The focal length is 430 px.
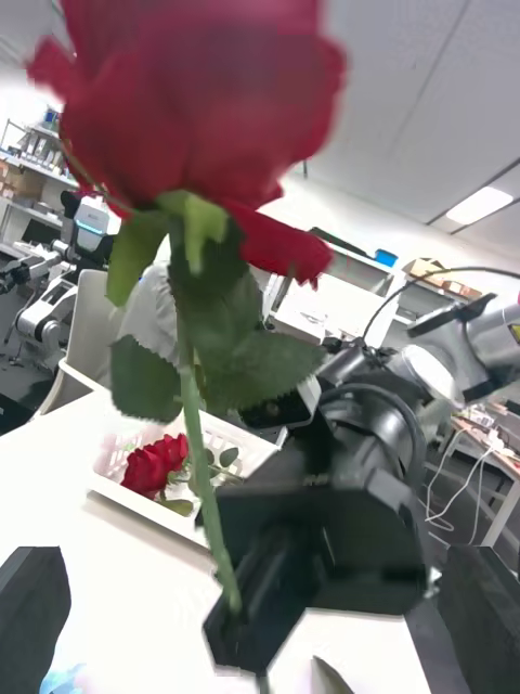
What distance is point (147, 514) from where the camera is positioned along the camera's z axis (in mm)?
621

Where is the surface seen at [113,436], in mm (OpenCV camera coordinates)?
(-236, 146, 695)

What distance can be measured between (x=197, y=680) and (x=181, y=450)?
0.374 metres

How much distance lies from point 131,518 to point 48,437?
24.2 centimetres

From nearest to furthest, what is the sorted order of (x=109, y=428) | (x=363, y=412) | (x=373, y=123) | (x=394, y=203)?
(x=363, y=412) < (x=109, y=428) < (x=373, y=123) < (x=394, y=203)

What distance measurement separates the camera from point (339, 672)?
51.8 centimetres

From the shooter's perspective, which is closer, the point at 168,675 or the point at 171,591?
the point at 168,675

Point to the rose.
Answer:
(189, 108)

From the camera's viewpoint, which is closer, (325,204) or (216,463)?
(216,463)

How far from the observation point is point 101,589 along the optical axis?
0.495 metres

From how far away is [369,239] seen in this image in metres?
5.643

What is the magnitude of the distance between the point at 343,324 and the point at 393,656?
228.1 cm

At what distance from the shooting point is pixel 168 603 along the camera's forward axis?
515mm

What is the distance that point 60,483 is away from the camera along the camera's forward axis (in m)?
0.651

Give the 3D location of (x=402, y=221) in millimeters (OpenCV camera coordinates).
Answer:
(1907, -1657, 5578)

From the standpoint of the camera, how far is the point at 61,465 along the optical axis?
0.694 metres

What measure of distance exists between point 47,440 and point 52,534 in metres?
0.240

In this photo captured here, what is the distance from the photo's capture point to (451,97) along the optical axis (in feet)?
9.888
